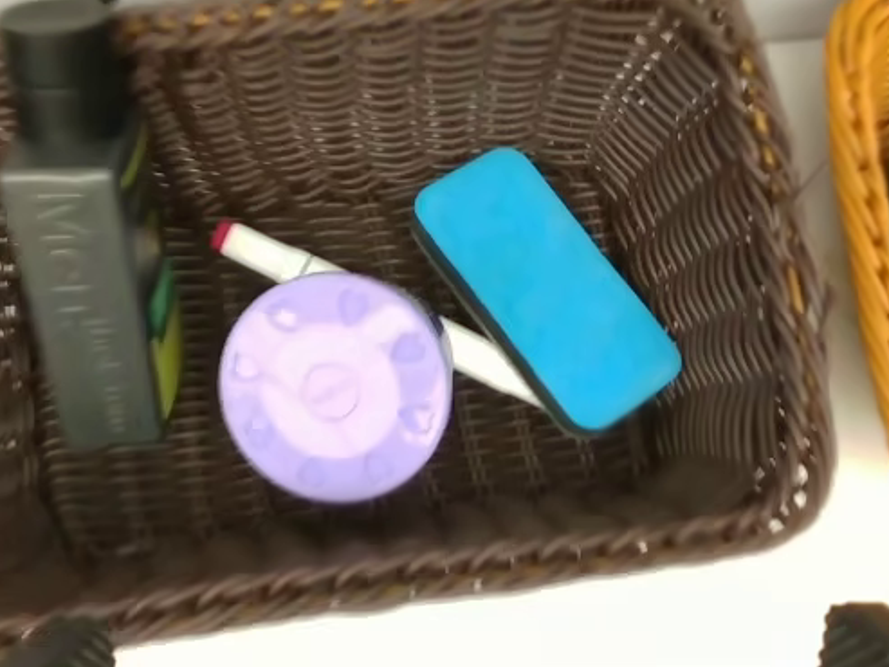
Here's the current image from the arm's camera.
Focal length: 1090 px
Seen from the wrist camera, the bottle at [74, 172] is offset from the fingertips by 11 centimeters to the left.
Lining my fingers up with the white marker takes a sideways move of 6 centimeters to the left.
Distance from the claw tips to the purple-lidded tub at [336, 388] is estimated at 24 centimeters.
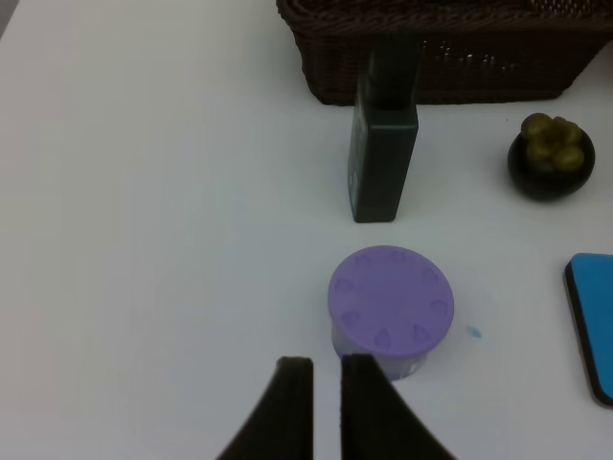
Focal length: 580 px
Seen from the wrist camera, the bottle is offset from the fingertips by 5 centimeters to the right.
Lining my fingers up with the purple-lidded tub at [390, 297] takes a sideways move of 5 centimeters to the right.
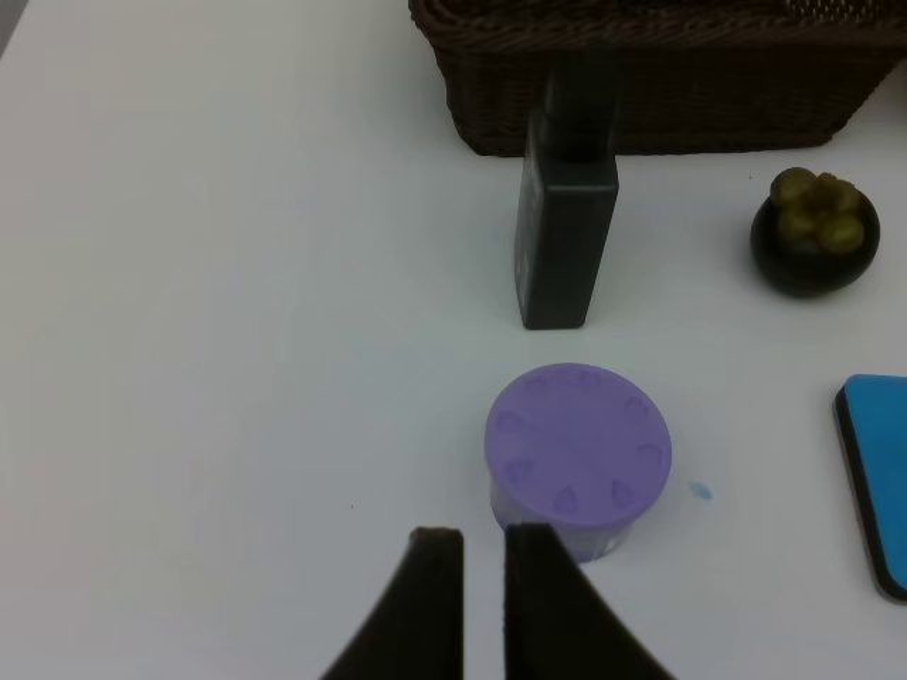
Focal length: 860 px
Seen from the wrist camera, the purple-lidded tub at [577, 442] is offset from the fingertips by 5 centimeters to the right.
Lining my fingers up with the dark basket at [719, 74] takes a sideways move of 14 centimeters to the right.
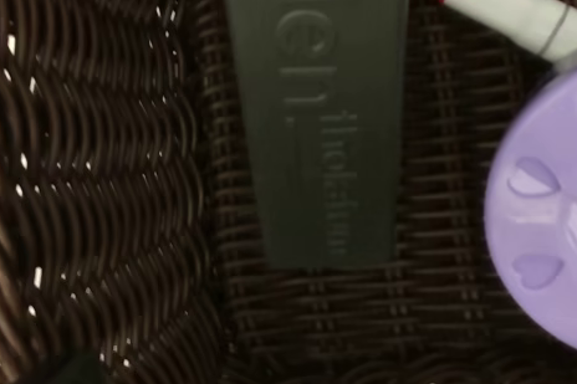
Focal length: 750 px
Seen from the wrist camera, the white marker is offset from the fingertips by 6 centimeters to the right.
